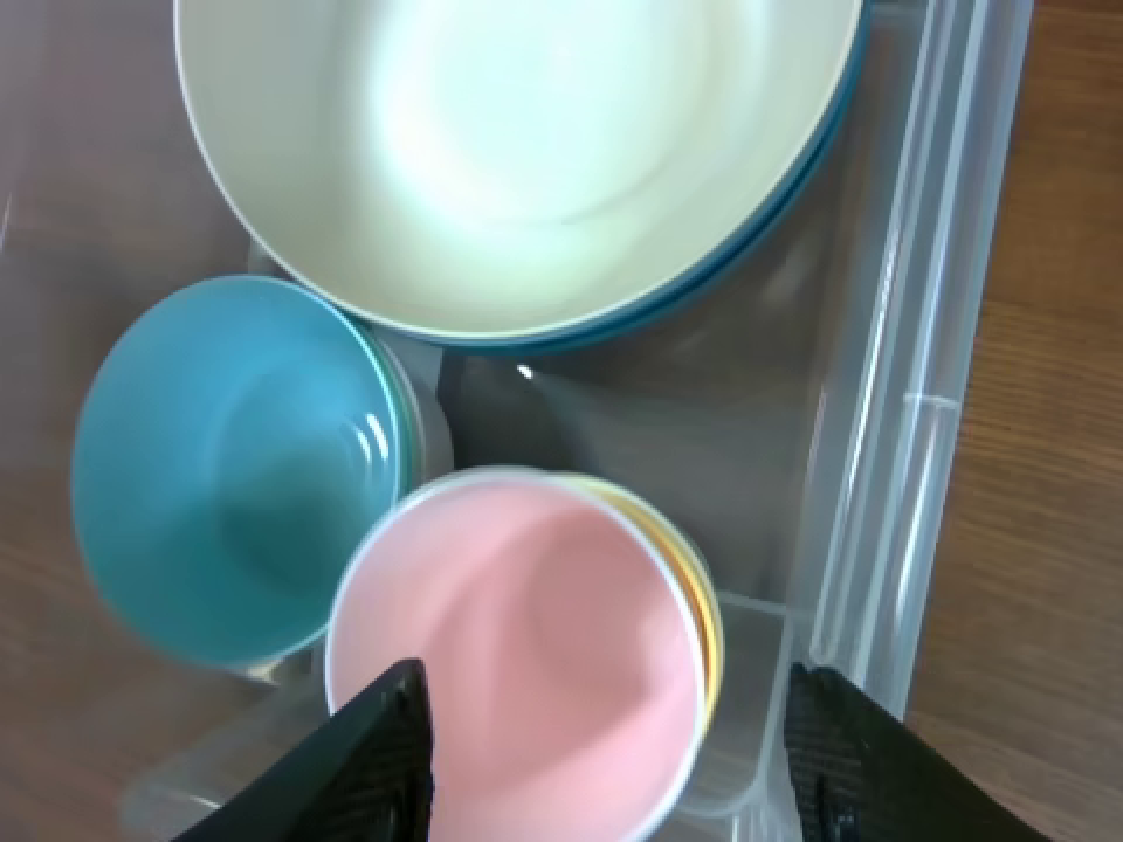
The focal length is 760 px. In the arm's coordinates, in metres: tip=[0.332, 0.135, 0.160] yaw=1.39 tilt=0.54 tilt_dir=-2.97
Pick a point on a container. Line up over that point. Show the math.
Container: at (763, 410)
Going straight down, the gripper lands at: (731, 558)
Offset right in the picture ≈ 0.012 m
Offset up in the picture ≈ 0.051 m
Picture right, in the arm's axes = (cos(yaw), sin(yaw)) = (cos(1.39), sin(1.39)) = (0.180, 0.984)
Picture up, in the arm's axes = (-sin(yaw), cos(yaw)) = (-0.984, 0.180)
Move = offset right × picture right + offset up × picture up = 0.012 × (0.180, 0.984) + 0.051 × (-0.984, 0.180) = (-0.048, 0.021) m
Goal = tip + move = (0.332, 0.135) + (-0.048, 0.021) = (0.284, 0.156) m
Distance to move = √((-0.048)² + 0.021²) = 0.052 m
Lined up already (within 0.02 m)? 0.052 ≥ 0.02, so no
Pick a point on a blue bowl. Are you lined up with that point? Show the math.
Blue bowl: at (244, 436)
Going straight down, the gripper lands at: (731, 558)
Offset right in the picture ≈ -0.172 m
Offset up in the picture ≈ 0.041 m
Picture right, in the arm's axes = (cos(yaw), sin(yaw)) = (cos(1.39), sin(1.39)) = (0.180, 0.984)
Picture up, in the arm's axes = (-sin(yaw), cos(yaw)) = (-0.984, 0.180)
Move = offset right × picture right + offset up × picture up = -0.172 × (0.180, 0.984) + 0.041 × (-0.984, 0.180) = (-0.071, -0.162) m
Goal = tip + move = (0.332, 0.135) + (-0.071, -0.162) = (0.261, -0.027) m
Distance to move = √((-0.071)² + (-0.162)²) = 0.177 m
Lined up (within 0.02 m)? 0.177 ≥ 0.02, so no
